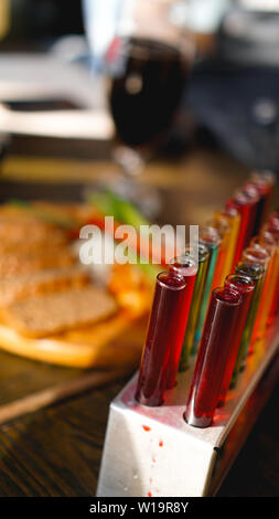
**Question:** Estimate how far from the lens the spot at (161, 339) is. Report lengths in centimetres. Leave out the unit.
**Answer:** 65.9

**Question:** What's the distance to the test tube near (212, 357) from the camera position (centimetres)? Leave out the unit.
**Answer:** 65.0

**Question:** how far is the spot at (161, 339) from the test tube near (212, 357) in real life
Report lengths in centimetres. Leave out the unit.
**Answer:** 3.7

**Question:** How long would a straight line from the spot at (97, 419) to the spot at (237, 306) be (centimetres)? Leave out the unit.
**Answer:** 20.1

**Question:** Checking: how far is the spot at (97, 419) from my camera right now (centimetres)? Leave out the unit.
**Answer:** 78.0

